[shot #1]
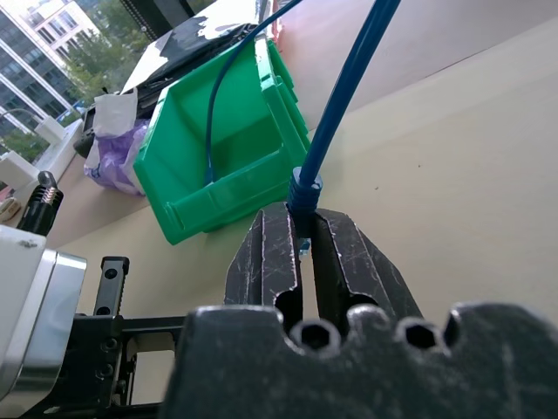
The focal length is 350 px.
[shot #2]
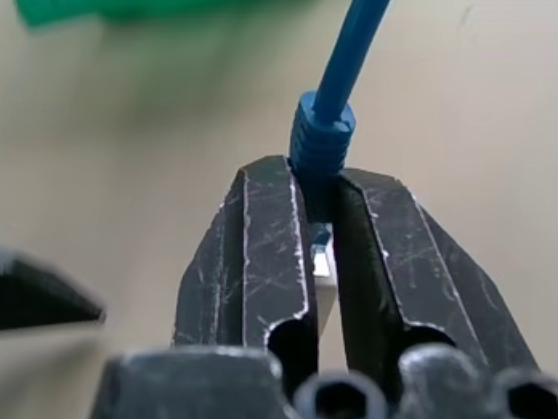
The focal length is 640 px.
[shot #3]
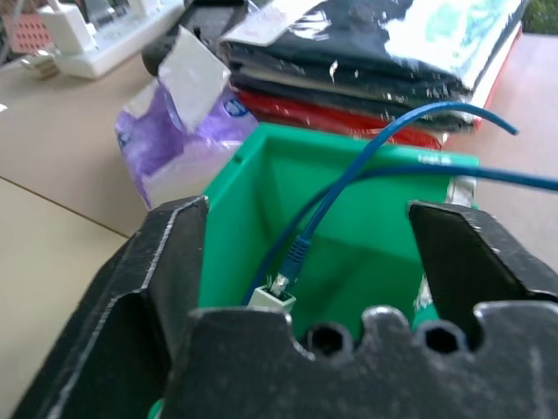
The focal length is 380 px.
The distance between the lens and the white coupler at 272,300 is 174 mm.
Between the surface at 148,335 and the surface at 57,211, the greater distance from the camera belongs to the surface at 57,211.
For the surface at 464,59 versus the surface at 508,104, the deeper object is the surface at 508,104.
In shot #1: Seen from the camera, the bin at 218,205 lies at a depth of 242 mm.
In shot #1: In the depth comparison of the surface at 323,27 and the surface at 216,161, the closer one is the surface at 216,161.
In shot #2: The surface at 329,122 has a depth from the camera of 90 mm.
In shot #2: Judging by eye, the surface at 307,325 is 65 mm from the camera.
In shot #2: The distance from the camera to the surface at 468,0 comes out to 191 mm.
